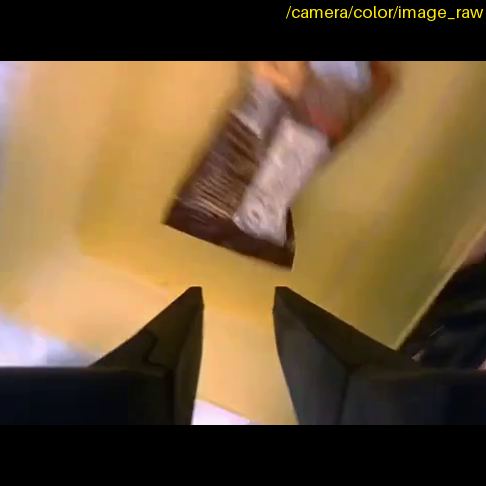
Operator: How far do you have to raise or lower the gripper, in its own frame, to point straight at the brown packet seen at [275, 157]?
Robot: up 1.6 in
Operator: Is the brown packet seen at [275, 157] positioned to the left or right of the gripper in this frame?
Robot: right
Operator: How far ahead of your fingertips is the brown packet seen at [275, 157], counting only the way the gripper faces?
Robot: about 3.2 in
